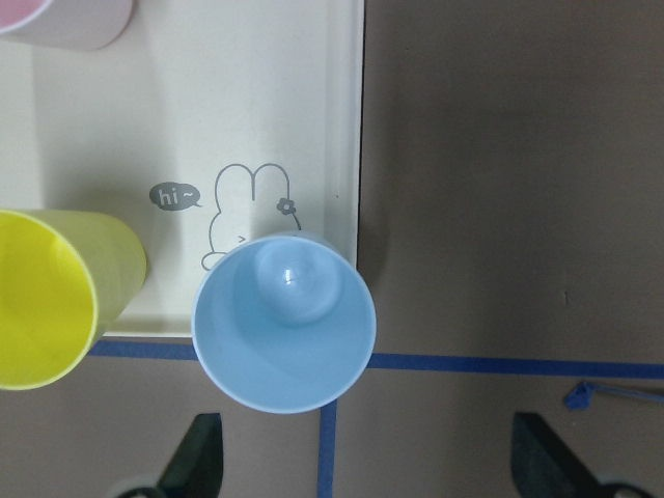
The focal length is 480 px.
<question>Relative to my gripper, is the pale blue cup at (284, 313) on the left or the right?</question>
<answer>left</answer>
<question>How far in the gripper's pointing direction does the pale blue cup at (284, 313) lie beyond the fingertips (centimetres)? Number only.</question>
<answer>12.4</answer>
